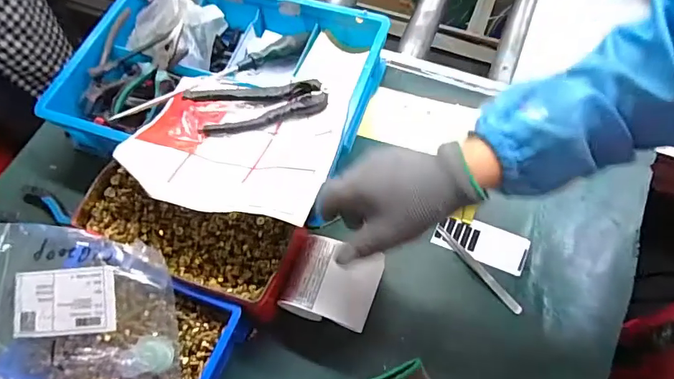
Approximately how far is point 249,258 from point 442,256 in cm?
21.7

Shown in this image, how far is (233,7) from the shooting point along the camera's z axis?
651 millimetres

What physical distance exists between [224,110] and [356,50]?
20.2 cm

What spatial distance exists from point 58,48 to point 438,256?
2.686ft

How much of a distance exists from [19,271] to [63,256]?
4.9 centimetres

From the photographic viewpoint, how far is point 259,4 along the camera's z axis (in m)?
0.631

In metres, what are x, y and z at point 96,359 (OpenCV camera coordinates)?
(-0.235, 0.165, 0.447)

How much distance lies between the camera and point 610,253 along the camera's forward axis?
52.0 centimetres

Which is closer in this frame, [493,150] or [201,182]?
[493,150]

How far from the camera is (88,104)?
1.921ft

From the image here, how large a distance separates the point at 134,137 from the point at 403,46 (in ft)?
1.389

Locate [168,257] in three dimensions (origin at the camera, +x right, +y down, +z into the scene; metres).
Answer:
(-0.187, 0.076, 0.509)

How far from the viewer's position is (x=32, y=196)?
58.4 centimetres

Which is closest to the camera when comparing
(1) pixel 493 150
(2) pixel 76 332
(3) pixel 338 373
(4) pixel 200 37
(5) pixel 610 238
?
(1) pixel 493 150

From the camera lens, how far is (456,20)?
1764mm

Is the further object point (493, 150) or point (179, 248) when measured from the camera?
point (179, 248)

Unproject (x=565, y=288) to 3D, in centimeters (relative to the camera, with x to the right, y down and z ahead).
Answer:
(25.2, 10.9, 50.7)

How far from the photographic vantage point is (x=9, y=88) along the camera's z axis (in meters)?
0.842

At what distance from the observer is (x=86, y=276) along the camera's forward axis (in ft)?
1.403

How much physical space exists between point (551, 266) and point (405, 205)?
0.848 feet

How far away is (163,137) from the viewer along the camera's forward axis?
1.729 ft

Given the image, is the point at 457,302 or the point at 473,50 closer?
the point at 457,302

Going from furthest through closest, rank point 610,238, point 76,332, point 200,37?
point 200,37 > point 610,238 > point 76,332
